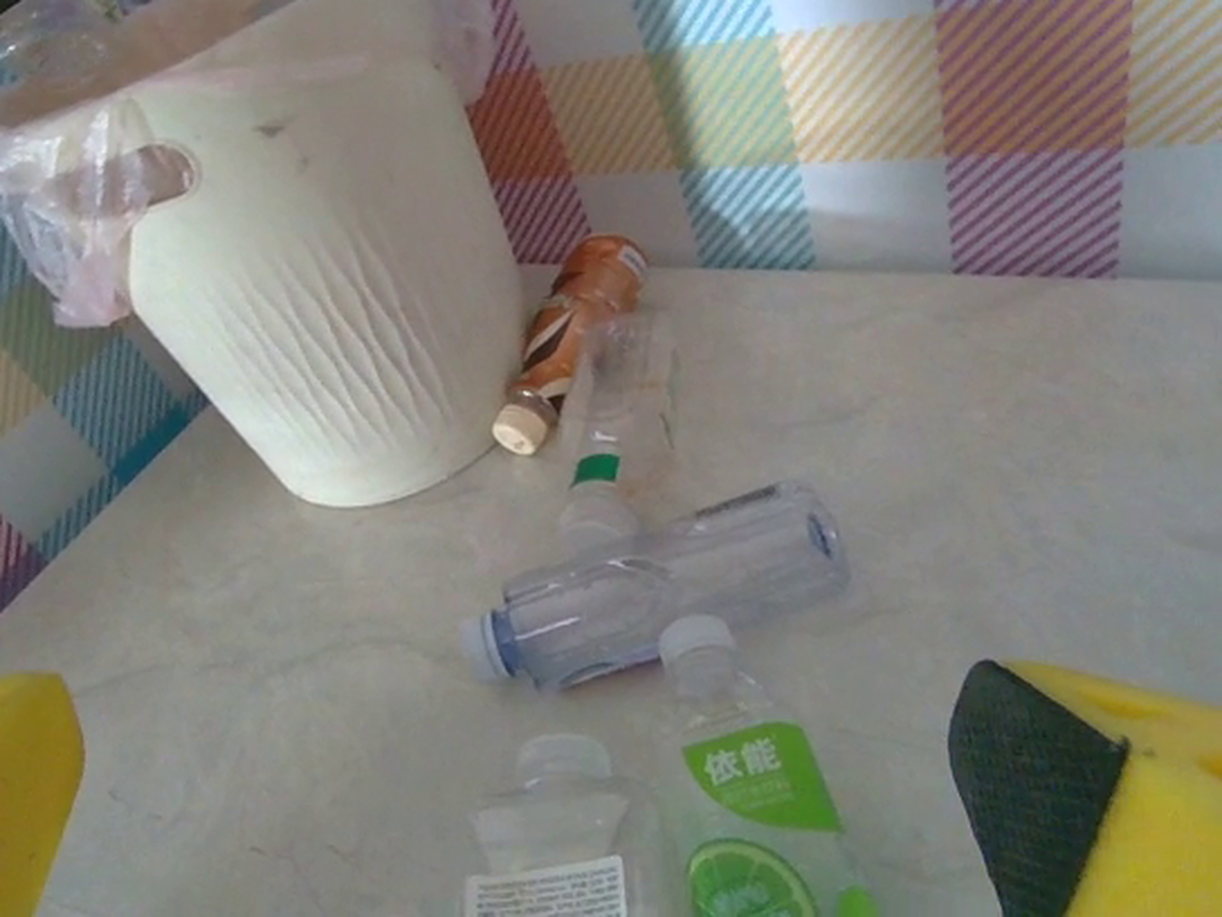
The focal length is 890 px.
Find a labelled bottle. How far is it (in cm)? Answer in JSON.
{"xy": [753, 821], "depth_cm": 29.9}
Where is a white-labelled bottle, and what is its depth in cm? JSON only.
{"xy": [573, 843], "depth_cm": 32.1}
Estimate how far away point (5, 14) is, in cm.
41.9
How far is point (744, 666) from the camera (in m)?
0.404
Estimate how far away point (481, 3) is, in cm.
50.1
